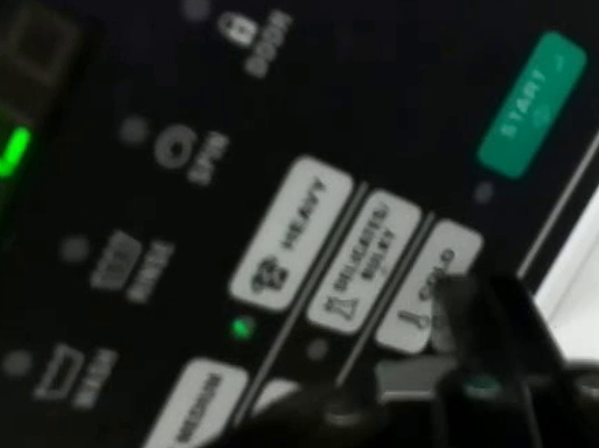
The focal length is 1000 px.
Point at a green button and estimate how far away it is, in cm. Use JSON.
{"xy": [551, 73], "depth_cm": 16.1}
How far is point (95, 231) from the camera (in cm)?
13.3
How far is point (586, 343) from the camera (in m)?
0.195
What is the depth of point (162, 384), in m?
0.148
